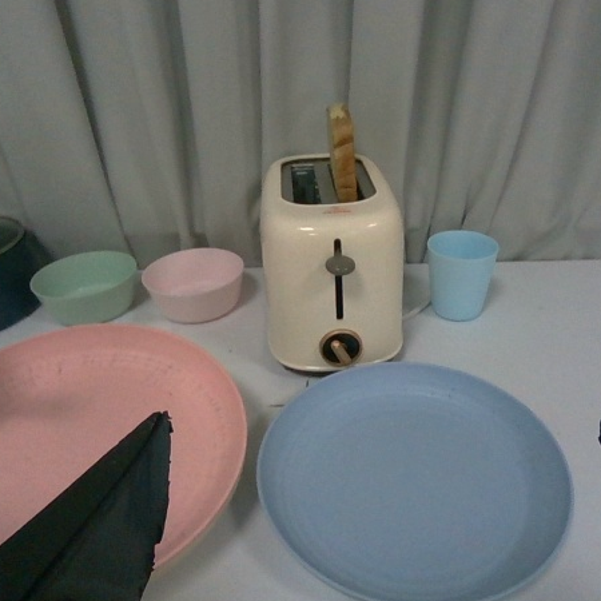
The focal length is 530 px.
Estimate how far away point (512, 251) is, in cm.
69.3
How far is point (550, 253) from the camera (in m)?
0.699
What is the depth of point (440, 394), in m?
0.474
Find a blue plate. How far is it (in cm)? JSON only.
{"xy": [416, 484], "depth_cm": 39.9}
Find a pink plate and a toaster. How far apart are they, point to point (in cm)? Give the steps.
Pink plate: at (56, 397), depth ≈ 46.2 cm
Toaster: at (331, 253), depth ≈ 45.4 cm
Difference across the image ≈ 27.1 cm
Depth difference = 46.2 − 45.4 = 0.8 cm
Total distance = √(difference across the image² + depth difference²) = √(27.1² + 0.8²) = 27.1 cm
